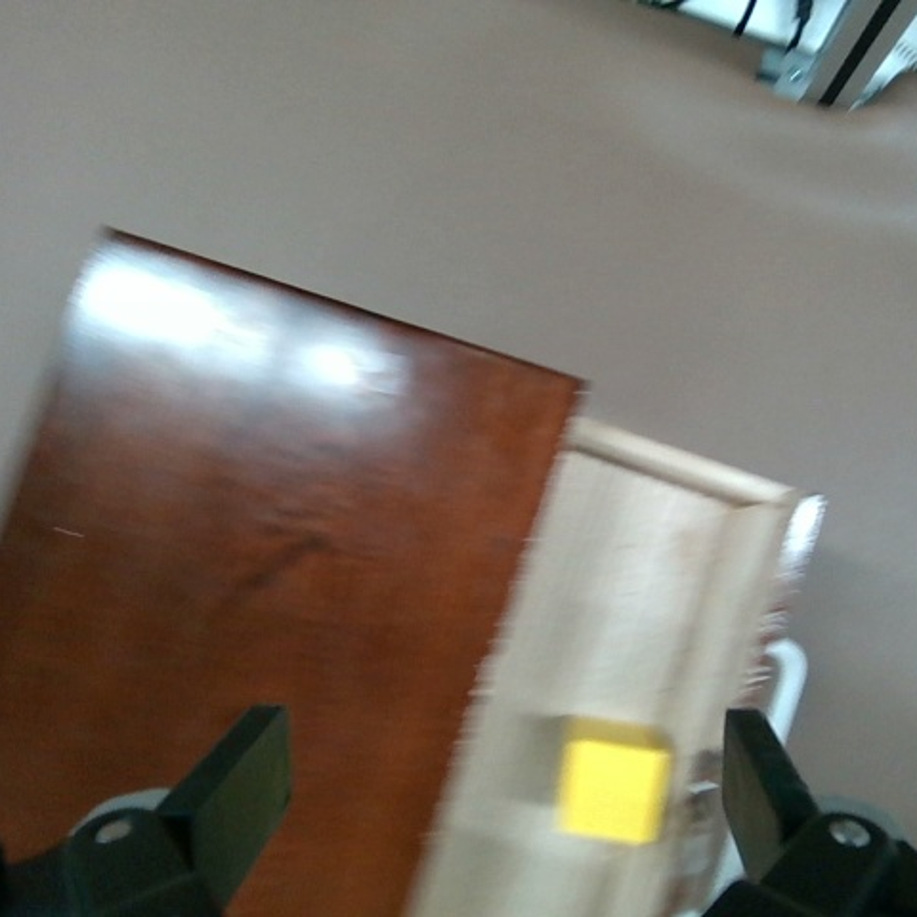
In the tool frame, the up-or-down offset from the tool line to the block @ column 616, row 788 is 5 in down.
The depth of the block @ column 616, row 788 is 15 in.
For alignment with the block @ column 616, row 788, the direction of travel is right.
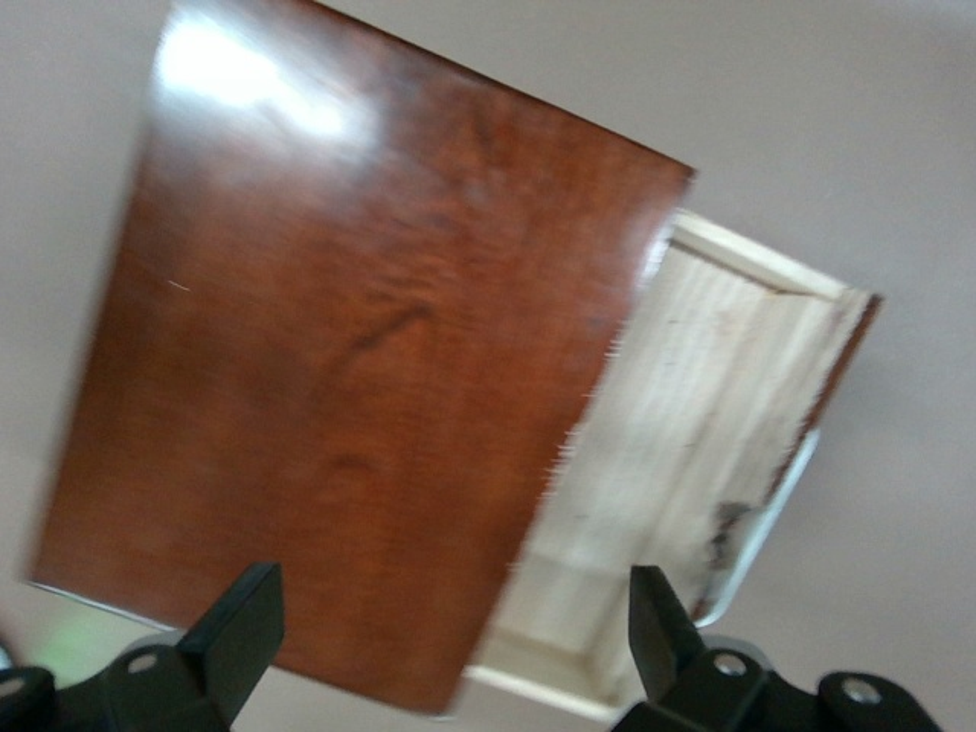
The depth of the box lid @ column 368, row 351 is 12 in.
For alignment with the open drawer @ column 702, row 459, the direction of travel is right.
